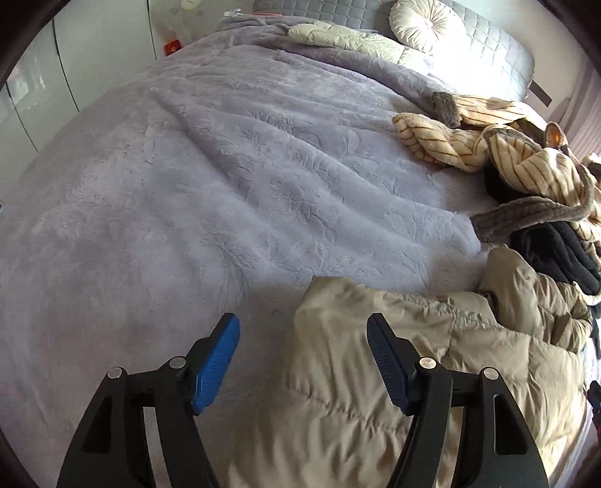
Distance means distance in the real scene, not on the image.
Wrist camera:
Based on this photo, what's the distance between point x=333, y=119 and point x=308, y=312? 34.5 cm
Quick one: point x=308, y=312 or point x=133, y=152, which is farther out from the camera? point x=133, y=152
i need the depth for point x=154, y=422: 13.0 cm
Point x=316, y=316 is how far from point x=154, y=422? 17.6 cm
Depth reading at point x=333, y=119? 35.0 cm
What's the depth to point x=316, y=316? 14.5 cm
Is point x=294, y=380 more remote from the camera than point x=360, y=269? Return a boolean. false
